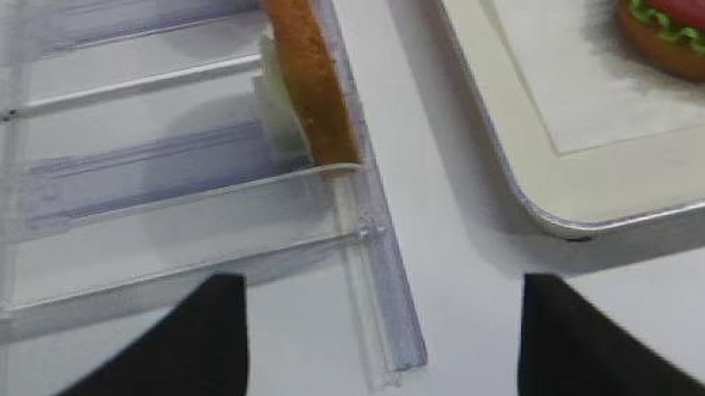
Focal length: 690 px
[request] What's the approach distance from the fingertips to the tray at pixel (620, 184)? In metres, please.
[reply] 0.187 m
[request] teleop check: sideways distance from claw to the tray at pixel (620, 184)? In metres, please.
[reply] Right: 0.110 m
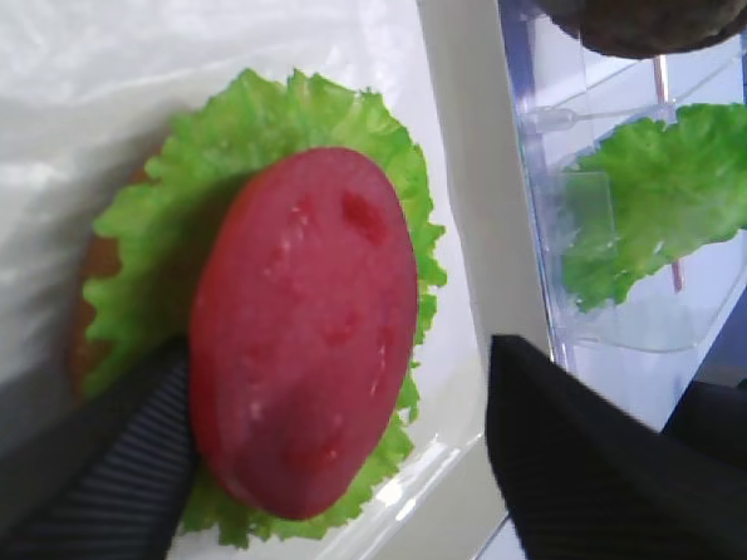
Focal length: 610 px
[request] What's the approach distance from the fingertips to the red tomato slice? In metres, please.
[reply] 0.013 m
[request] teleop check: sideways distance from claw to the red tomato slice? In metres, please.
[reply] Left: 0.010 m
